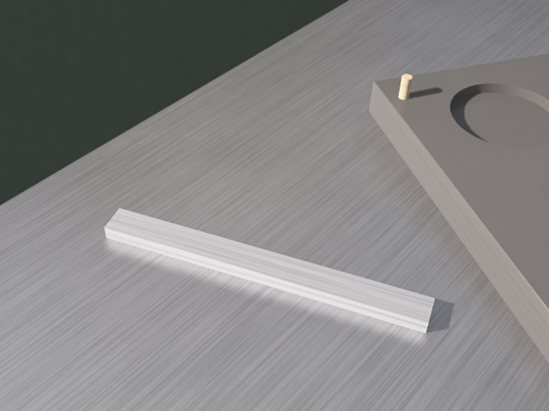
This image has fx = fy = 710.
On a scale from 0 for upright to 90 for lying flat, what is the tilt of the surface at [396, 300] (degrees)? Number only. 90
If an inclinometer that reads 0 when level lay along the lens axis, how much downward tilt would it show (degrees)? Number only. 43
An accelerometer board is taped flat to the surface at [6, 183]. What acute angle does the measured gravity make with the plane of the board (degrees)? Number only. 0
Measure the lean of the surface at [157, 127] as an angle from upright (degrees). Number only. 90
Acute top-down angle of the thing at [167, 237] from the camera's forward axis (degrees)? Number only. 71
